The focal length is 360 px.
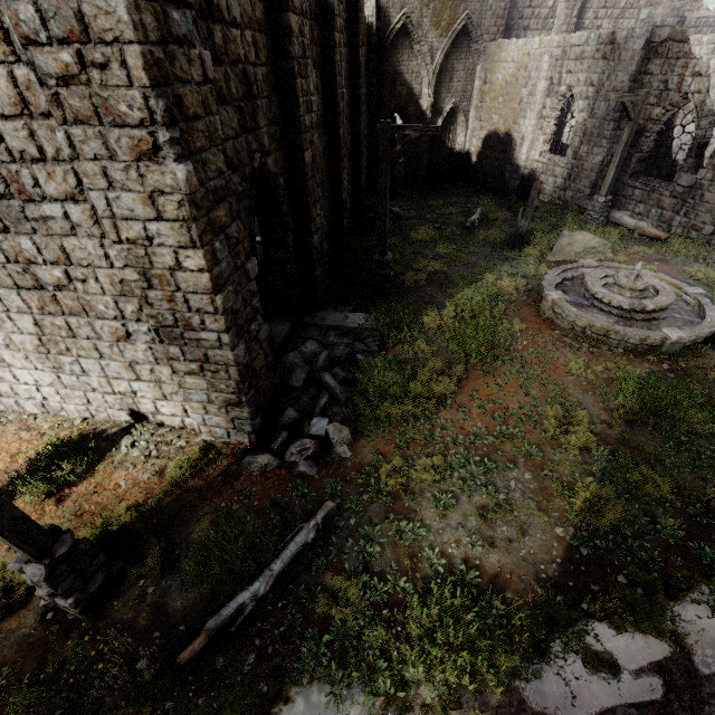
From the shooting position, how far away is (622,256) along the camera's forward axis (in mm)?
12734

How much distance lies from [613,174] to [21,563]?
2020 cm

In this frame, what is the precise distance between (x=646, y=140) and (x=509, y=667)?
19.2m

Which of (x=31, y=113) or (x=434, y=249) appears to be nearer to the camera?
(x=31, y=113)

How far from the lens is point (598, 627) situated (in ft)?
15.0

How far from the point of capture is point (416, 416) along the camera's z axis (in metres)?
7.44

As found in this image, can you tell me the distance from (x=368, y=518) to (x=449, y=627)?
6.18 ft

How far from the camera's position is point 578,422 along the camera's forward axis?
691 cm

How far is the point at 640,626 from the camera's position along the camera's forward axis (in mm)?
4473

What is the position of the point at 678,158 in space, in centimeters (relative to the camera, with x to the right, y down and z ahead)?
(1808, -1123, 2012)

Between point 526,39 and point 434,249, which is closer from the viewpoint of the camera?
point 434,249

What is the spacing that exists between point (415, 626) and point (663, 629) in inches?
123

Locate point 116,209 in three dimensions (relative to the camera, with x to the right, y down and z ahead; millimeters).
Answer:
(-2994, -1841, 4445)

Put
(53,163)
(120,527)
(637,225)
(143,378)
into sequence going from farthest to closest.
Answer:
(637,225) → (143,378) → (120,527) → (53,163)

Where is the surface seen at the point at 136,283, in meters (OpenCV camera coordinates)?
(-3.16, -1.06, 5.11)

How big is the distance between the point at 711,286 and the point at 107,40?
49.2ft

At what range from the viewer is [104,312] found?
19.5 feet

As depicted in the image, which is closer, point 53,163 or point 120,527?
point 53,163

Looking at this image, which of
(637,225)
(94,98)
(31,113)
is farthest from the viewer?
(637,225)

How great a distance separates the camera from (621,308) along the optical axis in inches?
370

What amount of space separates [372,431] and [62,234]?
5.97m

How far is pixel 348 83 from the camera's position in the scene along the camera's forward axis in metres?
14.2

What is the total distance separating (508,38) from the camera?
21.2m
